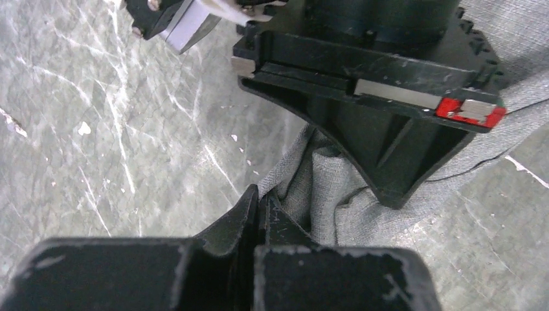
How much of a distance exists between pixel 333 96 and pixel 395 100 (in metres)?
0.024

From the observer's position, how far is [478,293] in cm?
18.0

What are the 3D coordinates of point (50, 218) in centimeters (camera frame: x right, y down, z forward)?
(-20.8, 5.7, 25.7)

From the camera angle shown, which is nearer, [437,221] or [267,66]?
[267,66]

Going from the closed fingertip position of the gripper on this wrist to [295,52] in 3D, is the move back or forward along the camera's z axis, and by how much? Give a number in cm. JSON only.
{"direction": "back", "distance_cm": 5.4}

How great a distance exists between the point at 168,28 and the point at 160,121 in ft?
0.320

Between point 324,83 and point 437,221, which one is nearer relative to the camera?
point 324,83

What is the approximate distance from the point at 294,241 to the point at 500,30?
16.7cm

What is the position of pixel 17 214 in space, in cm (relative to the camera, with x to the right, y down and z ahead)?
(-24.7, 5.5, 26.6)

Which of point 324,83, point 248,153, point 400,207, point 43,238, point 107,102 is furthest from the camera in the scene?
point 43,238

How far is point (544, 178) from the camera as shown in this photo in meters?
0.164

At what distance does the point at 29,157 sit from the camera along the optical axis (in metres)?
0.254

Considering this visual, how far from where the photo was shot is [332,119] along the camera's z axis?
137 millimetres

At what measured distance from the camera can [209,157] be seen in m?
0.212

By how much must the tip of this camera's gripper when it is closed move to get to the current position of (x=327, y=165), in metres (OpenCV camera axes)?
(0.037, -0.013, 0.014)

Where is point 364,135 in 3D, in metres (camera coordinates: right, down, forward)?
(0.046, -0.011, 0.140)

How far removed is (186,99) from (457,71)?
6.96 inches

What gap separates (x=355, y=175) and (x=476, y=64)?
9.5 centimetres

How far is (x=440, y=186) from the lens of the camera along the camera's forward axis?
0.164 m

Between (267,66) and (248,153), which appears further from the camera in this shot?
(248,153)

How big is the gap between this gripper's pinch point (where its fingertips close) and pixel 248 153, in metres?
0.060

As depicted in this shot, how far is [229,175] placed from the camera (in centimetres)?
21.0

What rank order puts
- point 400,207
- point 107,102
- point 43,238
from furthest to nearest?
point 43,238, point 107,102, point 400,207

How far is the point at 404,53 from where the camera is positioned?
8.8cm

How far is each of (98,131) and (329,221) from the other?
201 millimetres

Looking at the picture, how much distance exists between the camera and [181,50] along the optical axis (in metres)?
0.143

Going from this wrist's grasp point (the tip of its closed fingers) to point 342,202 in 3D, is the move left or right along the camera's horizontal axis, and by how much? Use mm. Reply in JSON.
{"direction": "right", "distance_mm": 50}
